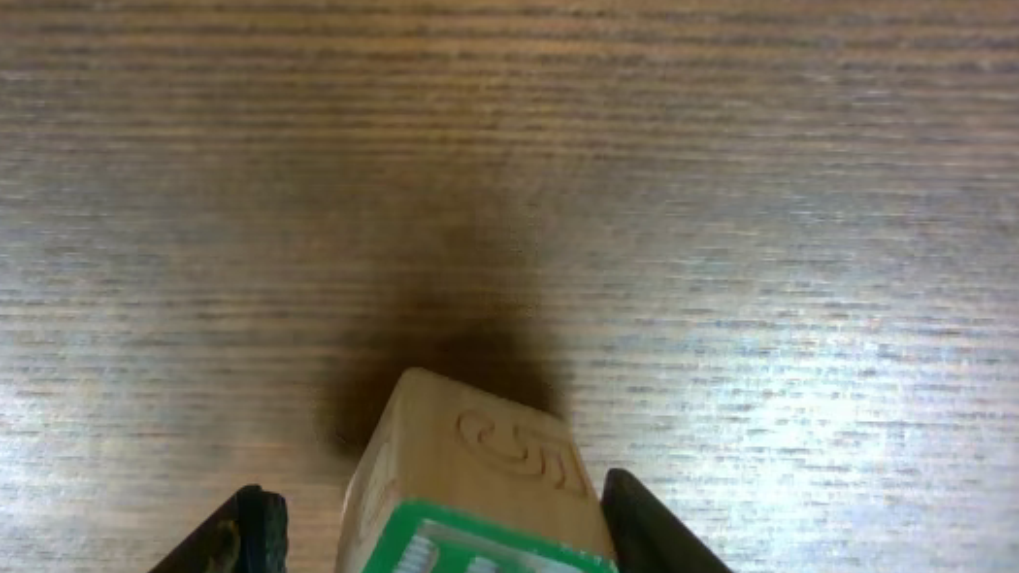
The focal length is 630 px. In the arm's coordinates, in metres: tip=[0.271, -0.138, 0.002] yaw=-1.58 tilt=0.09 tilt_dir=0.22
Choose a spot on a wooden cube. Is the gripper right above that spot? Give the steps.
Wooden cube: pixel (476, 564)
Spot straight below the gripper: (412, 518)
Error right in the image ≈ 0.008 m
Error up in the image ≈ 0.007 m, after correcting for the viewing angle (in raw pixels, the point is below the landing spot)
Image right, in the arm's axes = (cos(yaw), sin(yaw)) = (cos(-1.58), sin(-1.58)) = (-0.009, -1.000)
Image up, in the arm's axes = (-sin(yaw), cos(yaw)) = (1.000, -0.009)
Move = error right × image right + error up × image up = 0.008 × (-0.009, -1.000) + 0.007 × (1.000, -0.009) = (0.007, -0.008) m
New position = tip + move = (0.271, -0.138) + (0.007, -0.008) = (0.278, -0.146) m
Length of the move = √(0.007² + (-0.008)²) = 0.011 m
Lined up (within 0.02 m)? 0.011 < 0.02, so yes
